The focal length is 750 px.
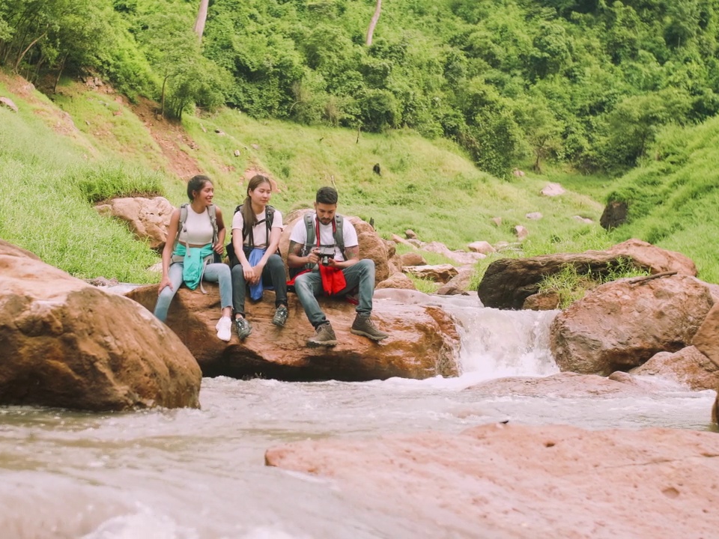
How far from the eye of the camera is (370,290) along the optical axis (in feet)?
26.0

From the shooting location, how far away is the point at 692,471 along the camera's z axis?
12.4ft

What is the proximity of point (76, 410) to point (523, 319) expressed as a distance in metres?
6.60

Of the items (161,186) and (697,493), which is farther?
(161,186)

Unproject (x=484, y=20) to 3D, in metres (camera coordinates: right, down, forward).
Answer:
(10.83, -21.72, 66.21)

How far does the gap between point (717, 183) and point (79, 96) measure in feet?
80.6

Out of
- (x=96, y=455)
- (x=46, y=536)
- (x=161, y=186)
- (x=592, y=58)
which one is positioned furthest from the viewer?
(x=592, y=58)

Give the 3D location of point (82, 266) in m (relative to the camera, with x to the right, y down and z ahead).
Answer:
(-4.71, -0.04, 12.51)

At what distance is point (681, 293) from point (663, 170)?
41.1 ft

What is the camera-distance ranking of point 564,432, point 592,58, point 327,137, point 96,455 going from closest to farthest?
point 96,455 → point 564,432 → point 327,137 → point 592,58

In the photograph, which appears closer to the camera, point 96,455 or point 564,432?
point 96,455

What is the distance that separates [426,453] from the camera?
3.70 meters

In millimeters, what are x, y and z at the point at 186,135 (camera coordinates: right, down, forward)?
(-8037, -6259, 34572)

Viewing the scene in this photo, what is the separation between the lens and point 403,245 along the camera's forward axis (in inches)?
996

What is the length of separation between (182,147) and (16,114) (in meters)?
11.1

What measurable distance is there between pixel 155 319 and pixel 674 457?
3650mm

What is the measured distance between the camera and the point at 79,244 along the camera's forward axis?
1314 cm

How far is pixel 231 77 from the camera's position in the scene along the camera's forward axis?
130ft

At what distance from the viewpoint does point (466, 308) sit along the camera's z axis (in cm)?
991

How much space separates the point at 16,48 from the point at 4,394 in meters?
27.1

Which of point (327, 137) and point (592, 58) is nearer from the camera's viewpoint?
point (327, 137)

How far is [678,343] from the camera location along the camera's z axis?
940cm

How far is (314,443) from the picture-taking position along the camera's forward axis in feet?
11.9
